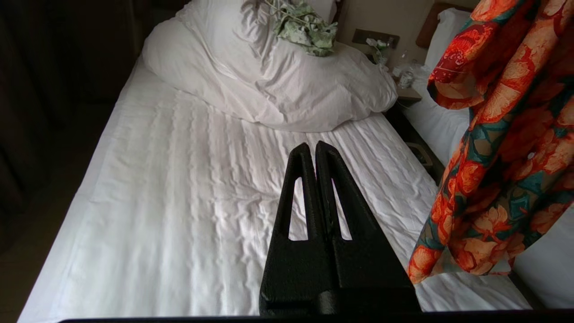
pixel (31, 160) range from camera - 1231 mm
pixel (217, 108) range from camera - 1158 mm
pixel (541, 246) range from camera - 1154 mm
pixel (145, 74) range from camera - 1251 mm
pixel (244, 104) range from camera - 1109 mm
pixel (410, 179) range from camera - 1052 mm
